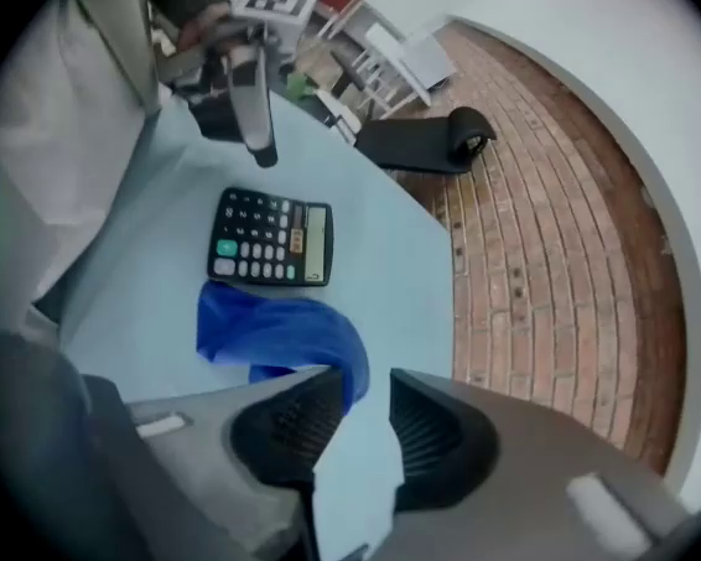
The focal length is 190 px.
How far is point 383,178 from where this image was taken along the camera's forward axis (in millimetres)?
412

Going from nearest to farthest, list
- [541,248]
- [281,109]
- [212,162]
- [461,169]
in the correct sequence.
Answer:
[212,162]
[281,109]
[541,248]
[461,169]

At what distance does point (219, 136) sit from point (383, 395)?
471mm

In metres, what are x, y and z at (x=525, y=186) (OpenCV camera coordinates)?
(0.570, -0.311, 0.423)

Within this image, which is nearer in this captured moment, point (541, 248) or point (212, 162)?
point (212, 162)

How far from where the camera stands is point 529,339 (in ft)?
1.172

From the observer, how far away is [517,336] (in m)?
0.386

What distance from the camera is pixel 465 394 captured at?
6.6 centimetres

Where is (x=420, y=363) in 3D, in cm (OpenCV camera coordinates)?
(17.1, 20.8, 42.5)

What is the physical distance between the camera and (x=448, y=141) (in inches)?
21.15

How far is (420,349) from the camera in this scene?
43.0 cm

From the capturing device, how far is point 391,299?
0.387 meters

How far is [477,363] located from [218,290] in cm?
62.5

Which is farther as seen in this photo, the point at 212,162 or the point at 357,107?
the point at 357,107

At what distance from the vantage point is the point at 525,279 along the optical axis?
0.398m

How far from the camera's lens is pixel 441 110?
0.794m

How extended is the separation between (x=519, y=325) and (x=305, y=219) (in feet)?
1.888

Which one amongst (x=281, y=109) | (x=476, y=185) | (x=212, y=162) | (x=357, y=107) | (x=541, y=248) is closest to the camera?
(x=212, y=162)

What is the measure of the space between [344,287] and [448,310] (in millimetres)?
398

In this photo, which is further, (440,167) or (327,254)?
(440,167)

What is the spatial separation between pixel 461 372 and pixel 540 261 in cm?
40.1

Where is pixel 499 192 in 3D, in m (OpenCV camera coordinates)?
(0.513, -0.307, 0.496)

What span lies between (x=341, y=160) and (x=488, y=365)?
64.6 cm
